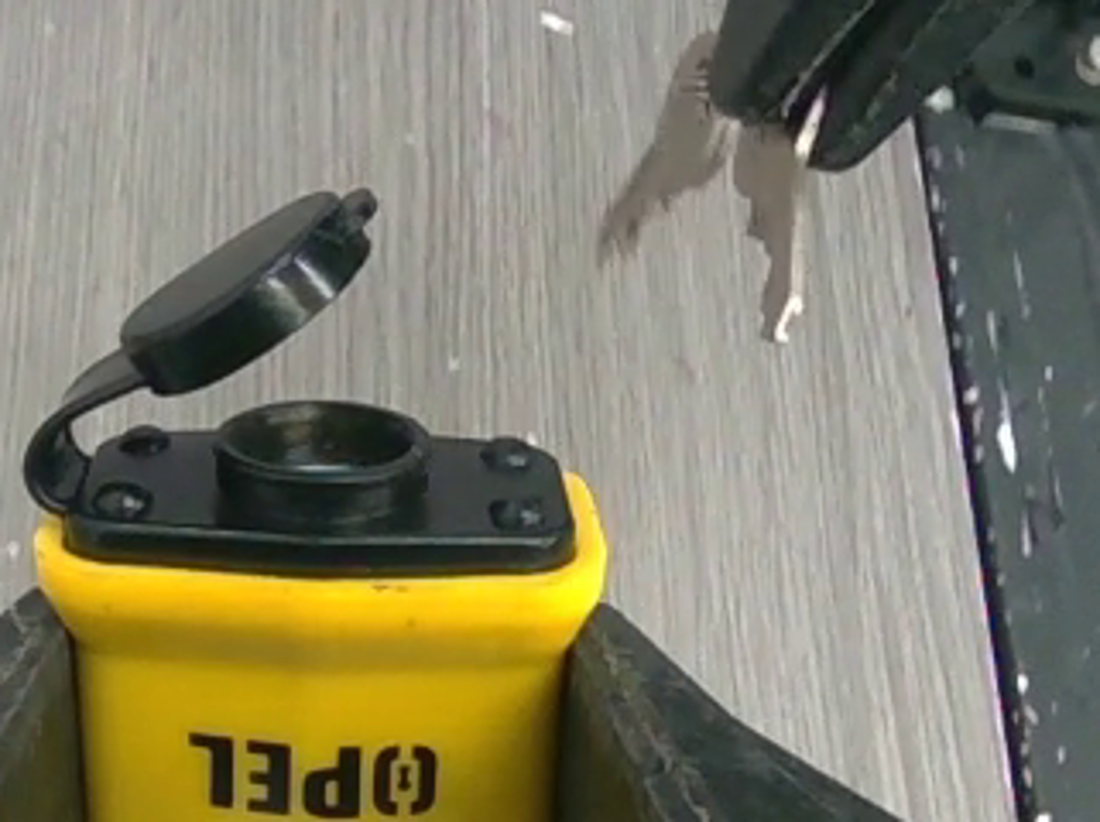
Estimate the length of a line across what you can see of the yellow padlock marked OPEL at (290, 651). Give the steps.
True span ≈ 5.2 cm
Endpoints: (86, 802), (550, 461)
Span in pixels = √((550 − 86)² + (802 − 461)²) = 576 px
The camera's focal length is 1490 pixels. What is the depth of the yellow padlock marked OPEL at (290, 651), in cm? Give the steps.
Depth = focal length × true span / span in pixels = 1490 × 5.2 / 576 = 13.5 cm
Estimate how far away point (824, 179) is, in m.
0.366
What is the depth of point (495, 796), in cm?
13.2
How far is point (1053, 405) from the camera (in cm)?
35.6
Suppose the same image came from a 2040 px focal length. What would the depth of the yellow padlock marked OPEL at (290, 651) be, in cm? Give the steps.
Depth = focal length × true span / span in pixels = 2040 × 5.2 / 576 = 18.4 cm
